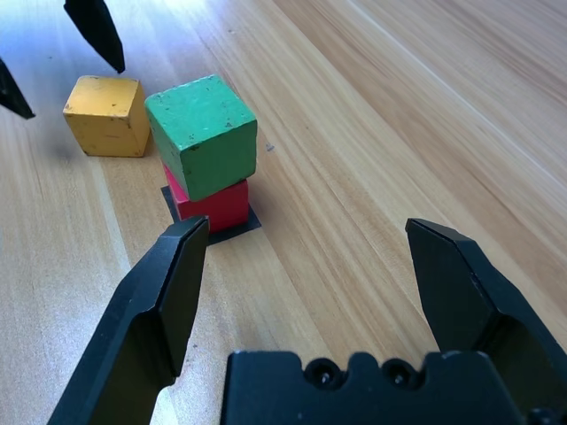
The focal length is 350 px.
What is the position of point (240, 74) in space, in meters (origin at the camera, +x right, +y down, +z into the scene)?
(-0.034, -0.123, 0.311)

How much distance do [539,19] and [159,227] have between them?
1.605 ft

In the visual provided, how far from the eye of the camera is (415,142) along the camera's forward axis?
279 mm

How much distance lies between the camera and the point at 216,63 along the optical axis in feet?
1.04

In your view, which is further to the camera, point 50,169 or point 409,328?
point 50,169

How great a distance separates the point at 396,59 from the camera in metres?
0.34

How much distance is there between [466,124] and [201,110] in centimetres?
23.8

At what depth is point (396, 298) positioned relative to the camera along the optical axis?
0.20 m

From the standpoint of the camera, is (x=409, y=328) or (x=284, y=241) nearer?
(x=409, y=328)

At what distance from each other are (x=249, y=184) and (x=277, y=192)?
0.068 feet

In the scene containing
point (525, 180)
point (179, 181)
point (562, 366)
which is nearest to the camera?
point (562, 366)

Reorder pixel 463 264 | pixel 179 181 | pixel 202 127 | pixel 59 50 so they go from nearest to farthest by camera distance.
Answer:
pixel 463 264 → pixel 202 127 → pixel 179 181 → pixel 59 50

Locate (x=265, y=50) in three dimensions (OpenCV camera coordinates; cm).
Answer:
(-1.2, -15.6, 33.6)

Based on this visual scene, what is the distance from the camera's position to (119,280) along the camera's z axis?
0.645 feet

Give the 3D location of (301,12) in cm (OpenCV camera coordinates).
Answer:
(2.6, -21.8, 37.9)

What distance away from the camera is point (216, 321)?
18.8 cm

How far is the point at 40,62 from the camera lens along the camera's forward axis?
30.0 centimetres

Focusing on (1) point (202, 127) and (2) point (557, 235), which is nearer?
(1) point (202, 127)

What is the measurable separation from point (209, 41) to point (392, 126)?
0.633 ft

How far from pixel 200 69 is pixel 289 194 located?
6.13 inches

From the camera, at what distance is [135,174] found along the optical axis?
0.24 m

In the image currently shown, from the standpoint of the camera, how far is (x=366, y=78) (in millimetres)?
322

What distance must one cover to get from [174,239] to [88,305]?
0.12m
